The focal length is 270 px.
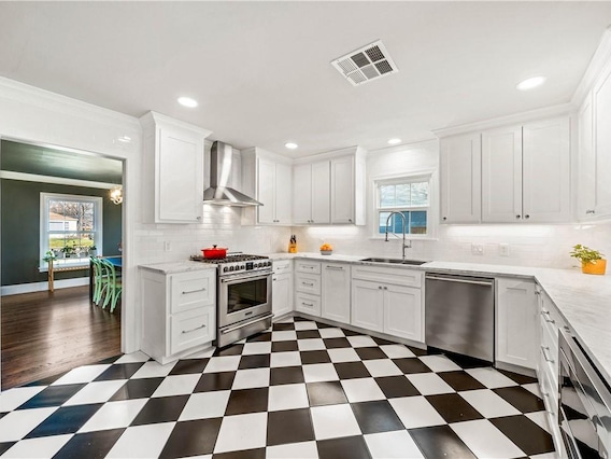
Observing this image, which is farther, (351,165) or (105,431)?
(351,165)

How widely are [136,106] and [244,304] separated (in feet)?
7.59

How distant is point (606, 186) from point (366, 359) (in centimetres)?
229

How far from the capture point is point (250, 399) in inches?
82.2

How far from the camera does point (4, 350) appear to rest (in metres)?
2.99

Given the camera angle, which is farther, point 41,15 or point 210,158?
point 210,158

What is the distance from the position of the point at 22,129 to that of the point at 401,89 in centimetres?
308

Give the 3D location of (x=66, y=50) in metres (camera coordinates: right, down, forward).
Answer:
(-1.52, -1.14, 1.82)

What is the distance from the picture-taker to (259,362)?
266 centimetres

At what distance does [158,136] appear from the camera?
9.41 feet

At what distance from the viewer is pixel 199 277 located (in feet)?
9.50

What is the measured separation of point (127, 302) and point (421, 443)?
291cm

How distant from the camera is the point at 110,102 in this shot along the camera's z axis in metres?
2.58

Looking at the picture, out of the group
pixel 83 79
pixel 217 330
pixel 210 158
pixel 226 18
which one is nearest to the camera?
pixel 226 18

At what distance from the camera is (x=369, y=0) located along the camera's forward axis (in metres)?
1.34

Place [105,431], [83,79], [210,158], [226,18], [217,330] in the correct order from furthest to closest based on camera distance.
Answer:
[210,158]
[217,330]
[83,79]
[105,431]
[226,18]

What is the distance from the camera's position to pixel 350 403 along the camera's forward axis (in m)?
2.00

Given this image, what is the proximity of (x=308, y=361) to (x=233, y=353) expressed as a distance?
799 mm

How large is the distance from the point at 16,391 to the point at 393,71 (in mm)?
3749

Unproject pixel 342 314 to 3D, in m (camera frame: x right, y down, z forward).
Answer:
(0.49, 1.09, 3.49)

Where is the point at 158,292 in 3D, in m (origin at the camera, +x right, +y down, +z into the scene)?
(-1.42, 0.62, 2.74)

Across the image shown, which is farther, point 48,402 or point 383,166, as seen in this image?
point 383,166

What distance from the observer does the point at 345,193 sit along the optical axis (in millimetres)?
3860
